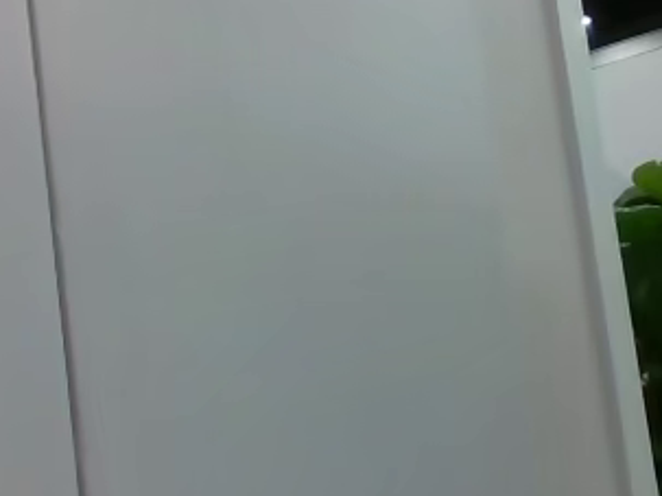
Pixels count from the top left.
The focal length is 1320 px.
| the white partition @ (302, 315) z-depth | 725 mm. |
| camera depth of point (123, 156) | 628 mm. |
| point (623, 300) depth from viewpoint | 1140 mm. |
